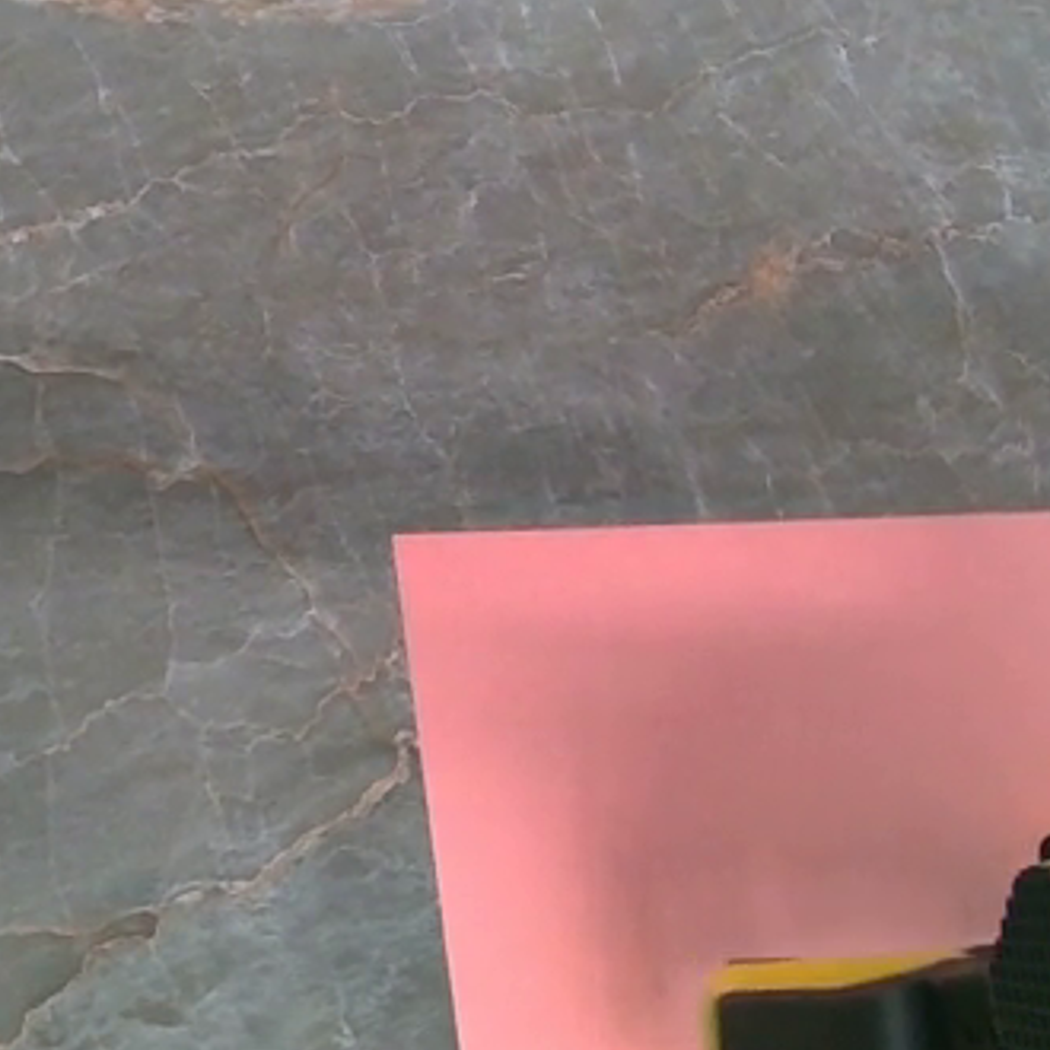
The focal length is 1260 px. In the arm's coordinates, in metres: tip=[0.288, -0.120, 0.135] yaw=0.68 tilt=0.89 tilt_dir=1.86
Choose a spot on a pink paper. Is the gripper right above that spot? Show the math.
Pink paper: at (714, 749)
Where the gripper would land: (76, 914)
Offset right in the picture ≈ 0.128 m
Offset up in the picture ≈ 0.031 m
Picture right, in the arm's axes = (cos(yaw), sin(yaw)) = (cos(0.68), sin(0.68)) = (0.778, 0.629)
Picture up, in the arm's axes = (-sin(yaw), cos(yaw)) = (-0.629, 0.778)
Move = offset right × picture right + offset up × picture up = 0.128 × (0.778, 0.629) + 0.031 × (-0.629, 0.778) = (0.080, 0.105) m
Target = tip + move = (0.288, -0.120) + (0.080, 0.105) = (0.368, -0.015) m
Length of the move = √(0.080² + 0.105²) = 0.132 m
Lined up (within 0.02 m)? 0.132 ≥ 0.02, so no
